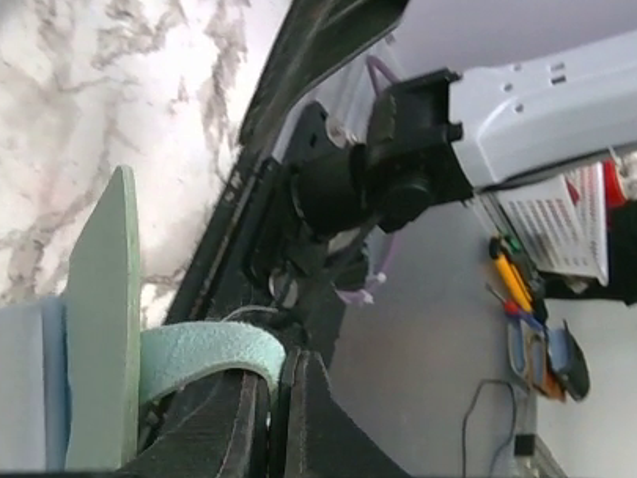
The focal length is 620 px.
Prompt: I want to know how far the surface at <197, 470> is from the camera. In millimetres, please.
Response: 74 millimetres

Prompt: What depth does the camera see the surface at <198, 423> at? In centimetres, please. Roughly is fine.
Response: 9 centimetres

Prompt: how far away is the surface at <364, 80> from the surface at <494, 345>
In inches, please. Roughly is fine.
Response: 15 inches

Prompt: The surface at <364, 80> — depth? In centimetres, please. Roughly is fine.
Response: 65 centimetres

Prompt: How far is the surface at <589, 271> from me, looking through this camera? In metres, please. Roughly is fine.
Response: 0.97 metres

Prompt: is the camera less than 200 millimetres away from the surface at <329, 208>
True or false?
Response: False

